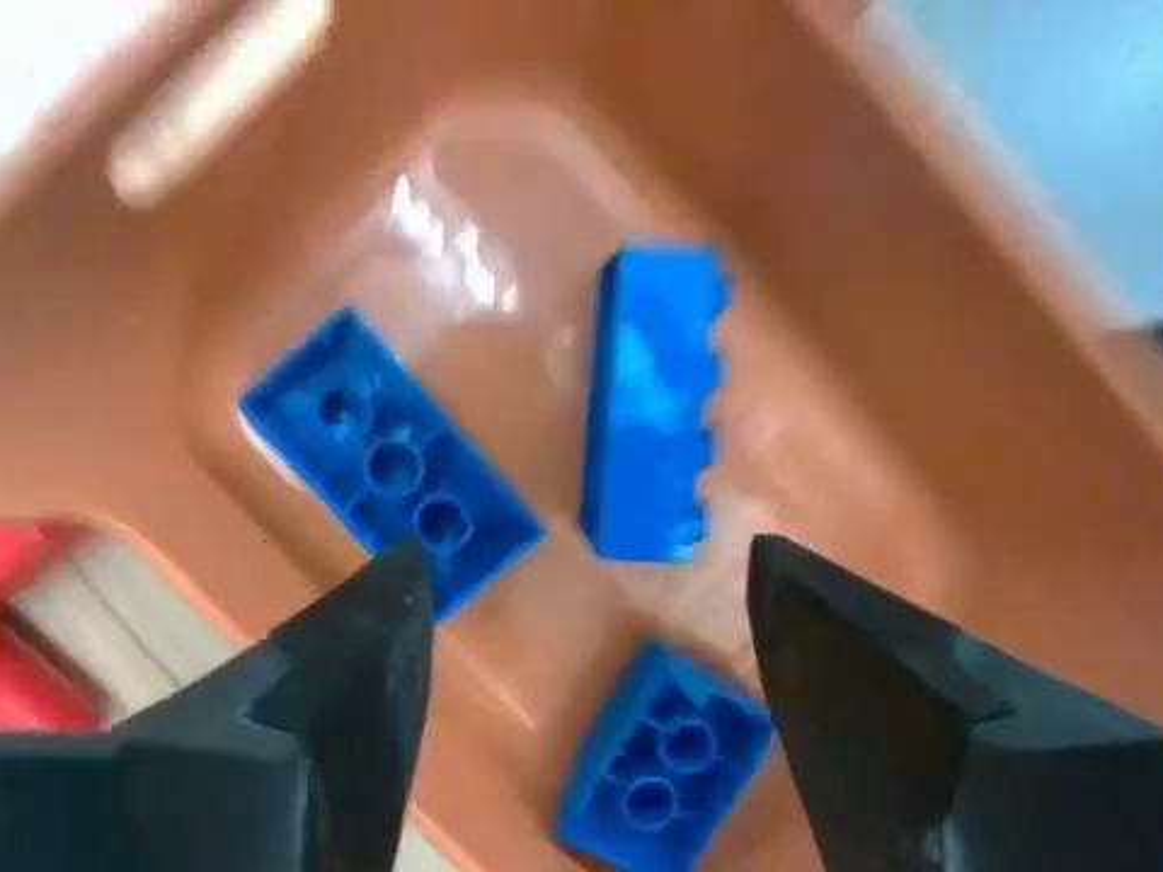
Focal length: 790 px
| the blue block seen at <340, 410> span across | 3.1 cm |
| the blue block seen at <340, 410> longest dimension | 6.3 cm |
